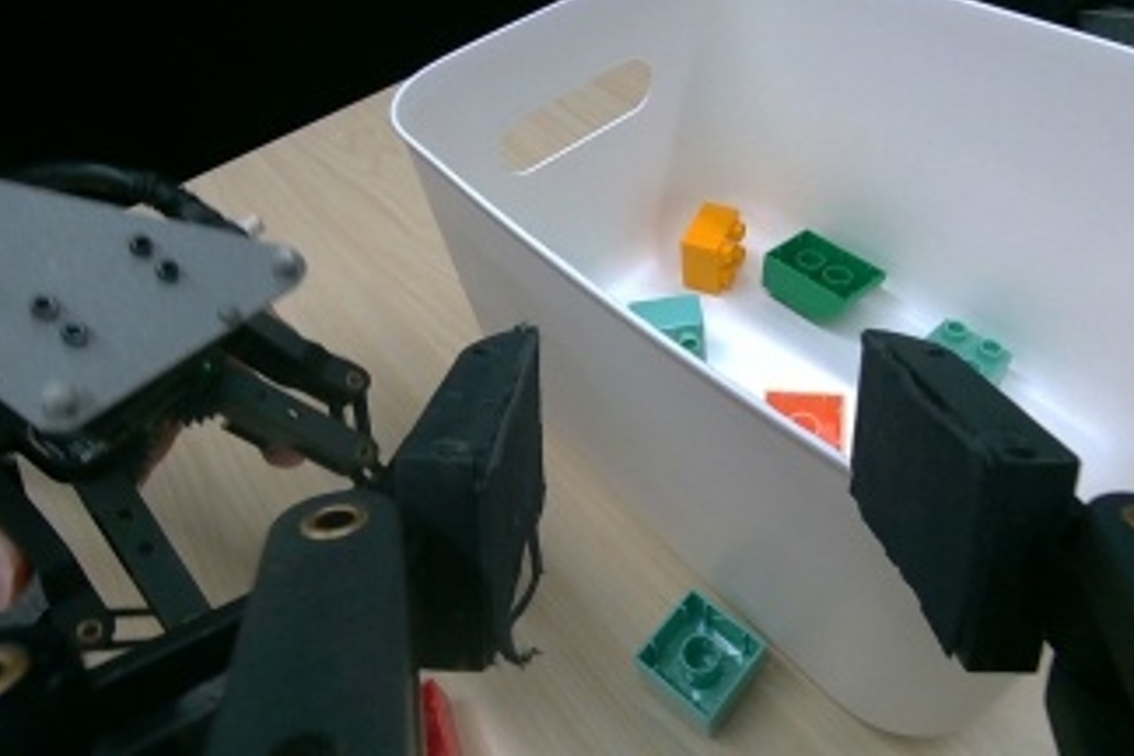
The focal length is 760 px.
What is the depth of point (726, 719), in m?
0.253
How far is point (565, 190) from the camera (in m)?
0.344
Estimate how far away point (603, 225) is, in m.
0.374
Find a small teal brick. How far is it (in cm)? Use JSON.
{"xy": [701, 659], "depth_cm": 25.9}
